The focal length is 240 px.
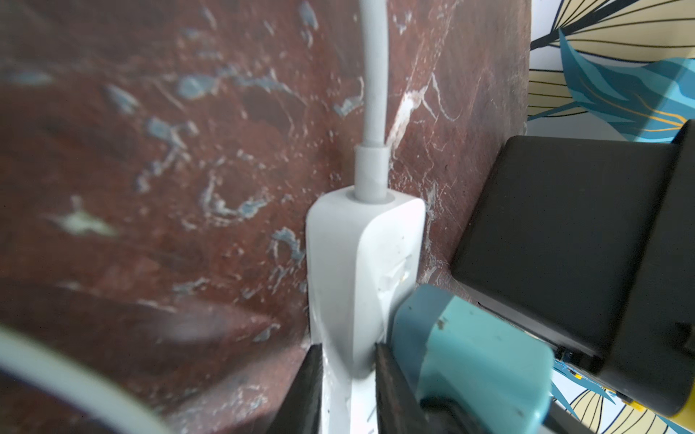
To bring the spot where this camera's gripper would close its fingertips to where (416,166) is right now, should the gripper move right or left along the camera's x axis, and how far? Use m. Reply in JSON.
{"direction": "right", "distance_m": 0.037}

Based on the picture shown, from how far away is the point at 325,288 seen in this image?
0.09m

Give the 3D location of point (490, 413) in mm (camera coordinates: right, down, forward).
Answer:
(43, 55, 72)

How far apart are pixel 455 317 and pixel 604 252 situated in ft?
0.50

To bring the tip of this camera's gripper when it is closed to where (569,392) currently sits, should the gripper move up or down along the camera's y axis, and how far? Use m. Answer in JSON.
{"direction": "down", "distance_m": 0.307}

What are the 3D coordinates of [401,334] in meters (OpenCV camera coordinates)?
(0.020, 0.041, 0.089)

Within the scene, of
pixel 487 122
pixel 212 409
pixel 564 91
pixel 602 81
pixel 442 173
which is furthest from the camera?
pixel 564 91

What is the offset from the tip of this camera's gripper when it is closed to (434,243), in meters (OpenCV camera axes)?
(0.065, -0.031, 0.085)

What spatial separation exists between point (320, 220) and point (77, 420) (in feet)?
0.23

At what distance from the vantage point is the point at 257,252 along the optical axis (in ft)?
0.24

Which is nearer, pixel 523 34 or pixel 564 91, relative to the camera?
pixel 523 34

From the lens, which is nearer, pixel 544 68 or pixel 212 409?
pixel 212 409

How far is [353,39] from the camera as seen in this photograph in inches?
3.06

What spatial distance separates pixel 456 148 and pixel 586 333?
0.447ft

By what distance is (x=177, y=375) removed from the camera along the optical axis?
2.66 inches

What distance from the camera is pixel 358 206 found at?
0.265 ft

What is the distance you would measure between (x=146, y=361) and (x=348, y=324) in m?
0.06

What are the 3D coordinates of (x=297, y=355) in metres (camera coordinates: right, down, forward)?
(-0.021, 0.055, 0.103)

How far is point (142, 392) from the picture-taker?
62 millimetres

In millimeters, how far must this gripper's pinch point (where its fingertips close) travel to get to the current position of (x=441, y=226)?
119

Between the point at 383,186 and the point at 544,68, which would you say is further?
the point at 544,68

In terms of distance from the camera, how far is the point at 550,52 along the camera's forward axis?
0.25 metres

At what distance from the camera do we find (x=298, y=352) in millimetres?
103

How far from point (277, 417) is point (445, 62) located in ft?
0.49

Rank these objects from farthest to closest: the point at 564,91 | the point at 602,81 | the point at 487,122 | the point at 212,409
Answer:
the point at 564,91, the point at 602,81, the point at 487,122, the point at 212,409

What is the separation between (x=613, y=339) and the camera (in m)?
0.14

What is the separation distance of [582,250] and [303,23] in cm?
21.5
